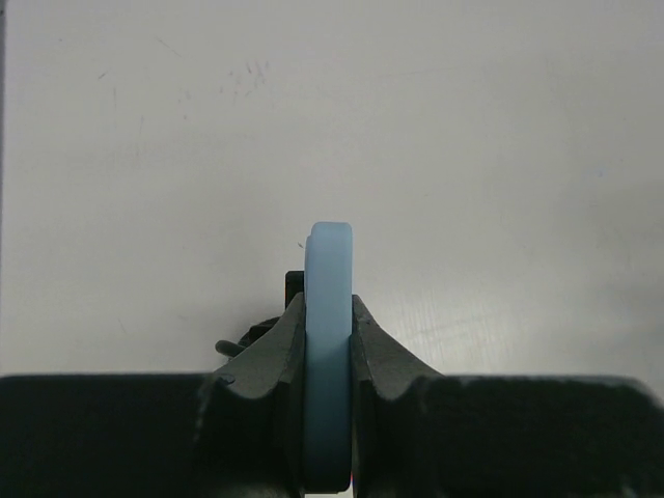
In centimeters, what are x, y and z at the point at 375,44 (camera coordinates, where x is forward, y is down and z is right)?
(44.7, -23.4, 4.5)

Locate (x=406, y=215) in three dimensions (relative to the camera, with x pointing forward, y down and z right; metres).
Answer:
(0.405, -0.040, 0.071)

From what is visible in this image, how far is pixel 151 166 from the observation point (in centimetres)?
41.5

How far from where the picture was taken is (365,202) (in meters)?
0.408

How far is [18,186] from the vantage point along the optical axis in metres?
0.409

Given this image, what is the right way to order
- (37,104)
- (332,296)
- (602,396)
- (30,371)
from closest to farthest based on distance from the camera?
1. (602,396)
2. (332,296)
3. (30,371)
4. (37,104)

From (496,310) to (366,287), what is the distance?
0.125 m

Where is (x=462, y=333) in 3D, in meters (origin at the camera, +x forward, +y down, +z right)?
(0.381, 0.073, 0.120)

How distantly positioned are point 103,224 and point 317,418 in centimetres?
38.3

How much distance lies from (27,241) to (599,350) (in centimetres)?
56.2

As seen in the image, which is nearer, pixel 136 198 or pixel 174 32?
pixel 136 198

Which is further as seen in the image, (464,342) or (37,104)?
(37,104)

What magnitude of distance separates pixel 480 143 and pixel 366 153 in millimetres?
120

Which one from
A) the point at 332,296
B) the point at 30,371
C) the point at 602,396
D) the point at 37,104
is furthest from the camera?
the point at 37,104

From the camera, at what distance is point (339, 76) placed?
43.8 centimetres

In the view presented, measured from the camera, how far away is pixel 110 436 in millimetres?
31

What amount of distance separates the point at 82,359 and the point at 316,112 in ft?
1.090

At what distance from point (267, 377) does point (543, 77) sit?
0.489 m

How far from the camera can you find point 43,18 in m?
0.451

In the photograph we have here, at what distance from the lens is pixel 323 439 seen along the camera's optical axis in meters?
0.099

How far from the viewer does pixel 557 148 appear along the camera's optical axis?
0.423 meters

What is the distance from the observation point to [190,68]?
0.439m

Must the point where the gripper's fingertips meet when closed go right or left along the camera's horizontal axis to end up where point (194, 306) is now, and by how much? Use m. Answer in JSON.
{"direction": "left", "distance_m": 0.131}

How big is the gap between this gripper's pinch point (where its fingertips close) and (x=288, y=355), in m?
0.062

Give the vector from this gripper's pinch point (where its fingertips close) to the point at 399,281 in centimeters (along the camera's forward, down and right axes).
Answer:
(24.2, 0.8, 6.4)

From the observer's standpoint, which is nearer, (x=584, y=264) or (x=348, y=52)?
(x=584, y=264)

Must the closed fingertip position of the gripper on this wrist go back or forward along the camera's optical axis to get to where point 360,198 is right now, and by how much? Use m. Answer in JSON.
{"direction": "forward", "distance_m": 0.259}
